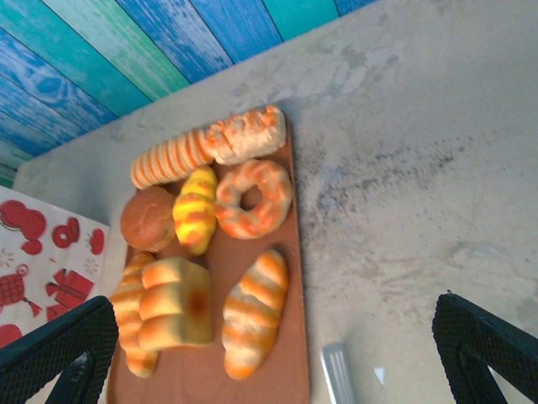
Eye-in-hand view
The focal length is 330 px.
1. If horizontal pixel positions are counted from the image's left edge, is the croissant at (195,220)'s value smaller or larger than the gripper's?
smaller
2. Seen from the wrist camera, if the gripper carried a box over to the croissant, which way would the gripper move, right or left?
left
